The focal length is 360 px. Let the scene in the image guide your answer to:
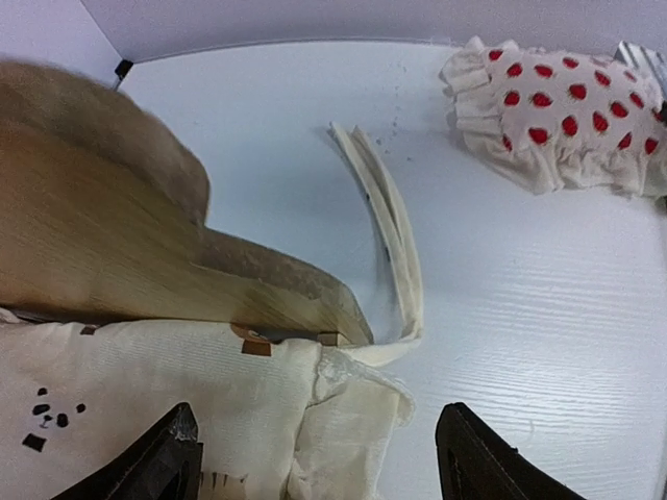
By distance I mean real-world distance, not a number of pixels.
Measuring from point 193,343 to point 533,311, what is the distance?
0.760 ft

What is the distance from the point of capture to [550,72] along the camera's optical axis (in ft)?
0.803

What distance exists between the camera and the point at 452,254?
261mm

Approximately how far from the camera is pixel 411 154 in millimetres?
302

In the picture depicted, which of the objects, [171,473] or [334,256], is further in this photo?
[334,256]

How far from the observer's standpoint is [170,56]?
0.452m

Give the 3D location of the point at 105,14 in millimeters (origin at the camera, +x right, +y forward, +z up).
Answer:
(-349, 410, 369)

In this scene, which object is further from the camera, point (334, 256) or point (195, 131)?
point (195, 131)

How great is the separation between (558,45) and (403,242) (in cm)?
33.5

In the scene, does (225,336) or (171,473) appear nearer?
(171,473)

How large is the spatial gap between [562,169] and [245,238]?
0.929 ft

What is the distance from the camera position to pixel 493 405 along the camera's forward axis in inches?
8.35

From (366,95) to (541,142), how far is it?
0.178 metres

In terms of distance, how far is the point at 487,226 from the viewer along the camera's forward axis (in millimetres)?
263

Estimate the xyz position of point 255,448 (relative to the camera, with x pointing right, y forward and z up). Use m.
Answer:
(-0.026, 0.120, -0.079)

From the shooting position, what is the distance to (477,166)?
0.285 metres

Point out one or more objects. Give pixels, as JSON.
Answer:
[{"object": "pet bed", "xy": [105, 230]}]

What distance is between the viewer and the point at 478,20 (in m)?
0.334
